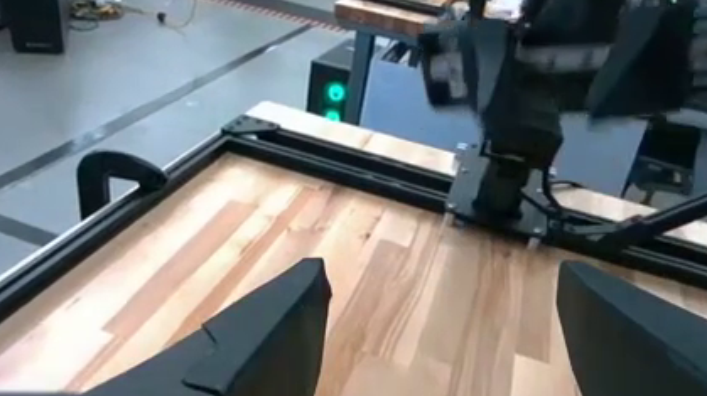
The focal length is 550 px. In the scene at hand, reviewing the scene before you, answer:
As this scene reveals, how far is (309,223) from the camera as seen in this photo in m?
0.634

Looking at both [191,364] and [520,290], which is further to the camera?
[520,290]

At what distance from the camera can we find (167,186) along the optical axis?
639 millimetres

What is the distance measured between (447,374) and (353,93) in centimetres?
147.4

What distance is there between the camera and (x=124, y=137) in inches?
98.34

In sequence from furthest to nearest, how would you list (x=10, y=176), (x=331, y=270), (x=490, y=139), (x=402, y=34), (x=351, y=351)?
(x=10, y=176)
(x=402, y=34)
(x=490, y=139)
(x=331, y=270)
(x=351, y=351)

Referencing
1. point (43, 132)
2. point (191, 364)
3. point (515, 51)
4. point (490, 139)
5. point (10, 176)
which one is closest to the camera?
point (191, 364)

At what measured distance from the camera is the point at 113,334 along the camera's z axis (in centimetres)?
46.3

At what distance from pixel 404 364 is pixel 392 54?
1386mm

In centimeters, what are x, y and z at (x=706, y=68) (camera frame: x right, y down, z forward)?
(17.9, -6.6, 26.1)

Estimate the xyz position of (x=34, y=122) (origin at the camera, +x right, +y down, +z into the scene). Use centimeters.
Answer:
(-139.8, -33.5, 251.9)

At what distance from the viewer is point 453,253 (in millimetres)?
620

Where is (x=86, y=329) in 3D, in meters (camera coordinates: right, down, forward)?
(-0.215, 0.107, 0.463)

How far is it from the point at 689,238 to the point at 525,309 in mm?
313

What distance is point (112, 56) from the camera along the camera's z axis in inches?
129.76

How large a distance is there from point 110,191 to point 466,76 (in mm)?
469

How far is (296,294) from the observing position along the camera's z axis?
87 mm

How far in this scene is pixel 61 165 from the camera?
2253mm

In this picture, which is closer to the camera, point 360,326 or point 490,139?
point 360,326

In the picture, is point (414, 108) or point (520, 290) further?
point (414, 108)

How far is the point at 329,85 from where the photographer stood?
7.286 feet

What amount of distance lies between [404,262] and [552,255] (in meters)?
0.190

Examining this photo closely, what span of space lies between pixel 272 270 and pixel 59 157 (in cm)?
207.5
